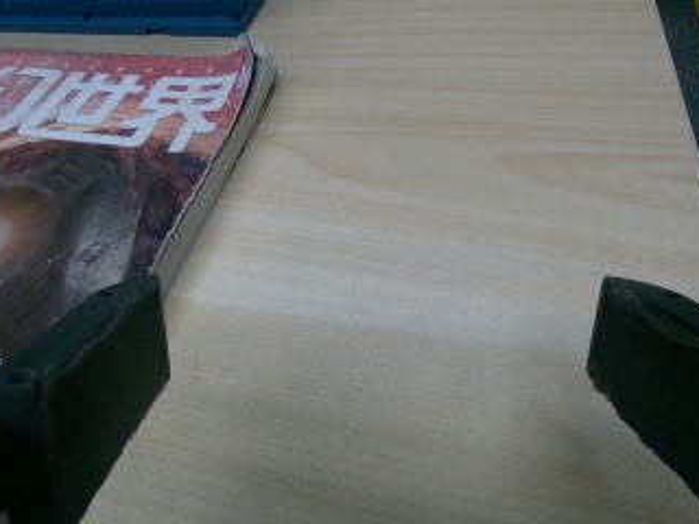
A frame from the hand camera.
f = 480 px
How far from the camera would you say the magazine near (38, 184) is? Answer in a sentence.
The magazine near (38, 184) has a depth from the camera of 0.162 m.
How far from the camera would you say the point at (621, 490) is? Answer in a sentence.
The point at (621, 490) has a depth from the camera of 0.100 m.
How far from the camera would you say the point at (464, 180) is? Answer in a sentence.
The point at (464, 180) has a depth from the camera of 0.153 m.
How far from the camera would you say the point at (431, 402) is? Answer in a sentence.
The point at (431, 402) has a depth from the camera of 0.114 m.
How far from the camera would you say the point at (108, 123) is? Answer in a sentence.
The point at (108, 123) has a depth from the camera of 0.177 m.
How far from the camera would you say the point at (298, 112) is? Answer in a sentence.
The point at (298, 112) has a depth from the camera of 0.182 m.
